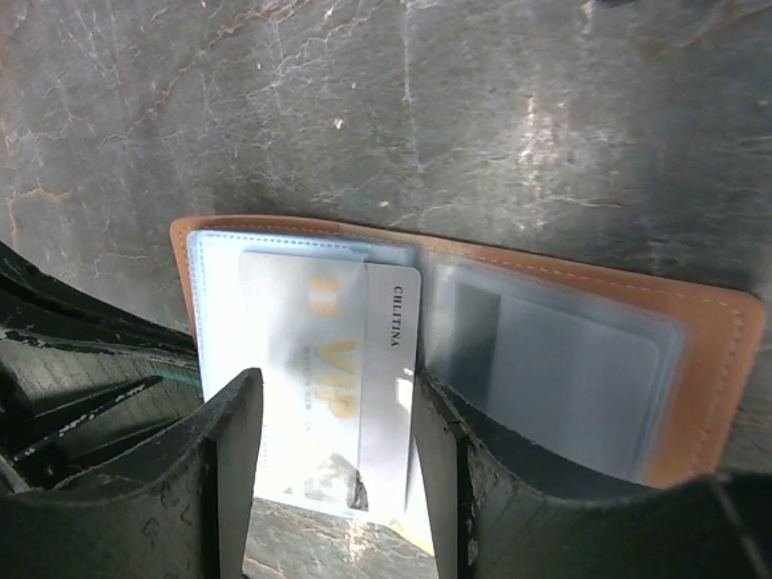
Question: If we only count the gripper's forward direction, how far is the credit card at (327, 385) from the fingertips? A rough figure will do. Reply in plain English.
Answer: Looking down the gripper's axis, the fingertips are behind the credit card at (327, 385) by 7 millimetres.

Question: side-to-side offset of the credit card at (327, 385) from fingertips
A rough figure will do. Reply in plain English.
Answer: To be in line with the credit card at (327, 385), the fingertips should slide 3 millimetres to the left.

